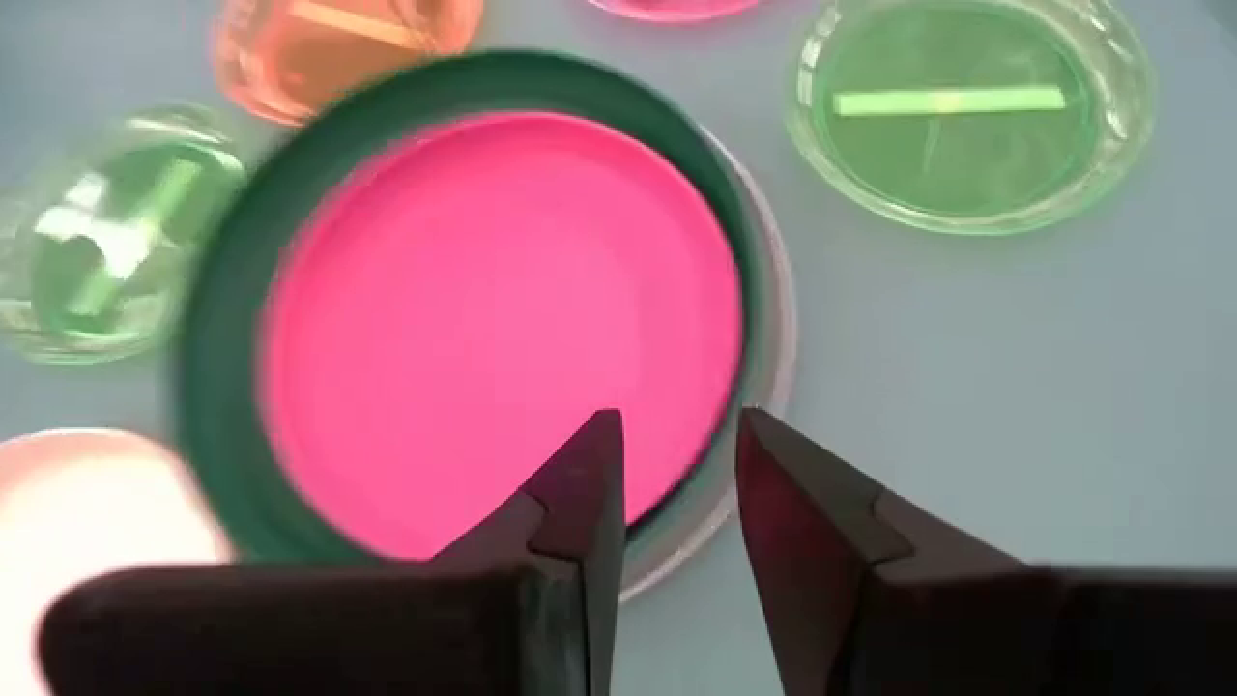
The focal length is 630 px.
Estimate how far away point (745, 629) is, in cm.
23.3
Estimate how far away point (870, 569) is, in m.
0.062
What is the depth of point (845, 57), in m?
0.316
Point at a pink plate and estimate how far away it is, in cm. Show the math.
Pixel: (509, 296)
Edges: (260, 370), (738, 286)
Apparent span = √((738 - 260)² + (370 - 286)²) = 485 px
Actual span ≈ 20.7 cm
Depth = focal length × actual span / apparent span = 630 × 20.7 / 485 = 26.9 cm
